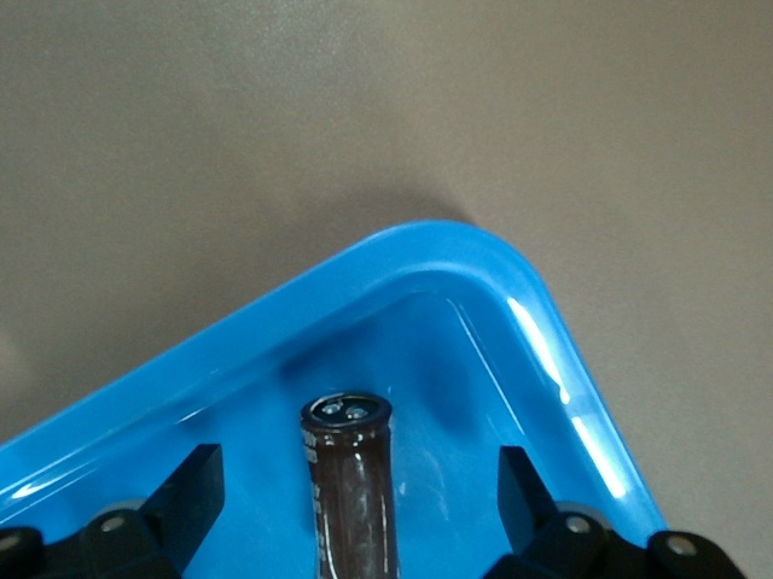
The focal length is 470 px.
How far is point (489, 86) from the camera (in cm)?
14.9
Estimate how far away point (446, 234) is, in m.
0.123
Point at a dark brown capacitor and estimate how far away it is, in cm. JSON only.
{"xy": [349, 495], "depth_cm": 13.7}
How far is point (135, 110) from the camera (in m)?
0.149
